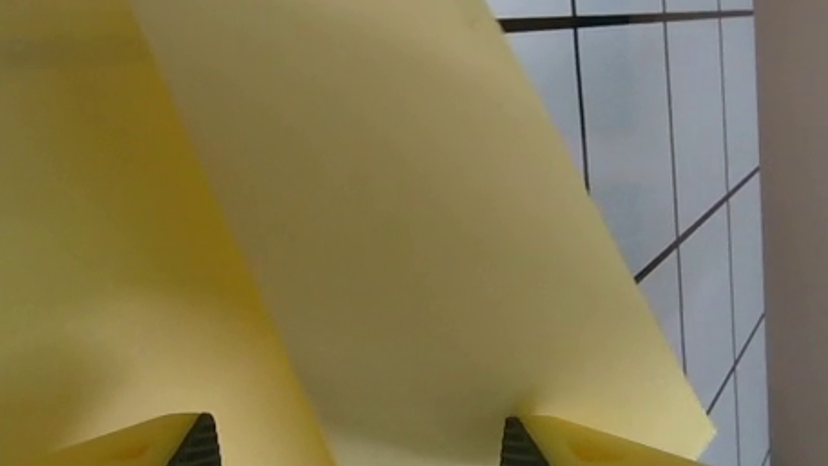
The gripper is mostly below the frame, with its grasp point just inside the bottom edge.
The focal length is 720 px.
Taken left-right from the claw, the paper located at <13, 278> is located 0.05 metres left.
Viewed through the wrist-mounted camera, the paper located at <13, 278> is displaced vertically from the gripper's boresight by 0.02 metres up.
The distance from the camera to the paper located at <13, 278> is 0.09 metres.
